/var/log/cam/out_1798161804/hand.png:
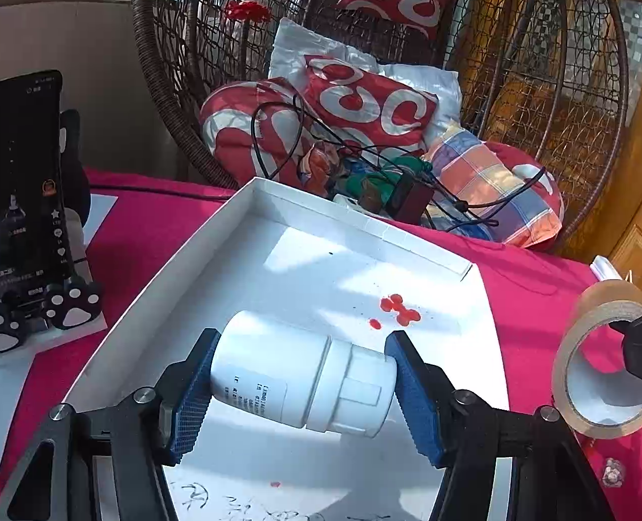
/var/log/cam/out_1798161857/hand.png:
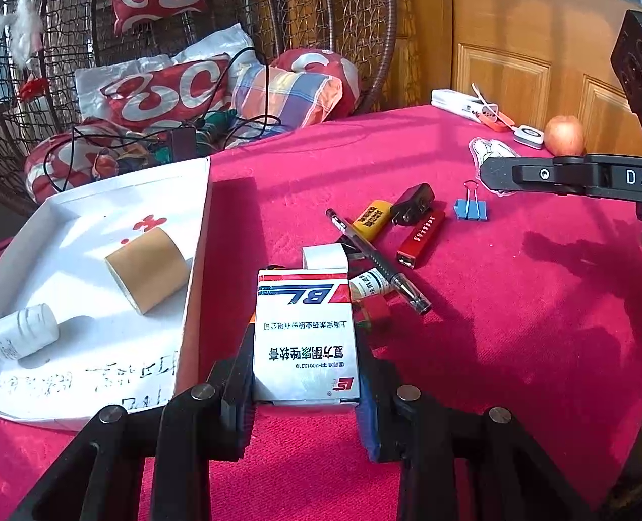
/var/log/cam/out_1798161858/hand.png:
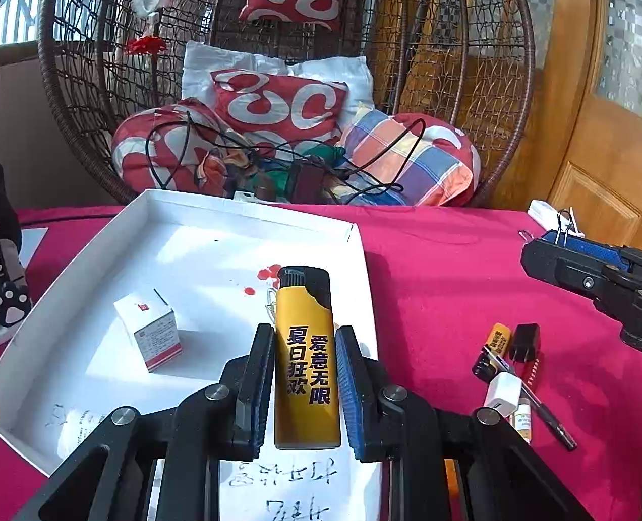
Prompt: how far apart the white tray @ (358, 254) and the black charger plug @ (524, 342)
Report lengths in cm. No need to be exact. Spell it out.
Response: twenty centimetres

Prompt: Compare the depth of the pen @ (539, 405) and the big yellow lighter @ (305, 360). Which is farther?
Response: the pen

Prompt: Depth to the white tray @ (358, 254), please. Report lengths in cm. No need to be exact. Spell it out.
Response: thirty centimetres

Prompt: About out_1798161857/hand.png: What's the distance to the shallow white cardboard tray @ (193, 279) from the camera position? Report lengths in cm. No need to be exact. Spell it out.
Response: nineteen centimetres

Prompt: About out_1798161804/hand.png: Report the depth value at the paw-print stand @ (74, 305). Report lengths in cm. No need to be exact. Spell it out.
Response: fourteen centimetres

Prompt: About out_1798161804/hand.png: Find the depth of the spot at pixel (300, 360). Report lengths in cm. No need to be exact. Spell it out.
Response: nine centimetres

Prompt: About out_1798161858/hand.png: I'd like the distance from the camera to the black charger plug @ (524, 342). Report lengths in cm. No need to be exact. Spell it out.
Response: twenty-six centimetres

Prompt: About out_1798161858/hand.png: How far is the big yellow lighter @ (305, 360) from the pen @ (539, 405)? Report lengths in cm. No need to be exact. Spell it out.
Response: twenty-five centimetres

